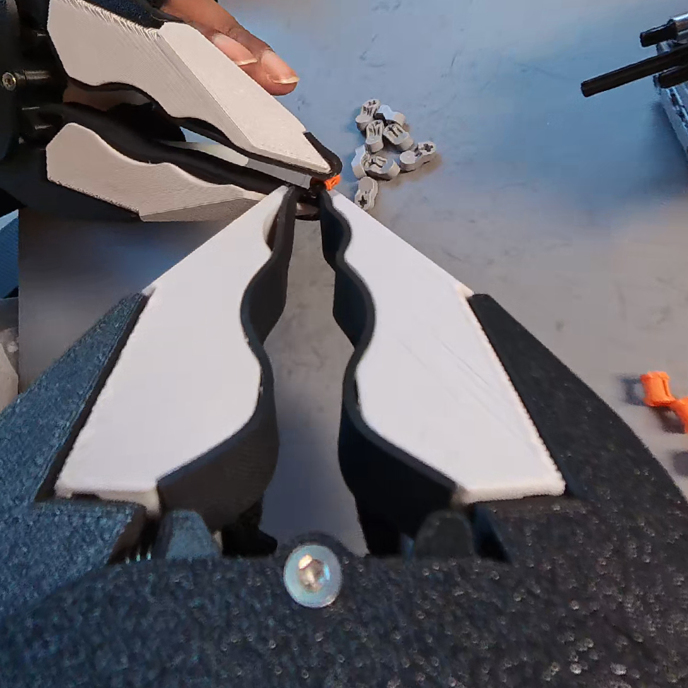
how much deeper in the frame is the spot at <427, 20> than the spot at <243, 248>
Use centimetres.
12.5 cm.

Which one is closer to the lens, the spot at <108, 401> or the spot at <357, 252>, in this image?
The spot at <108, 401>.

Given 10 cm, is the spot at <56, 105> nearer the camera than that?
No.

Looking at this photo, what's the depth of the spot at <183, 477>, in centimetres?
6.8 cm.

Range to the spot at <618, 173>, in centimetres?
17.6 cm.

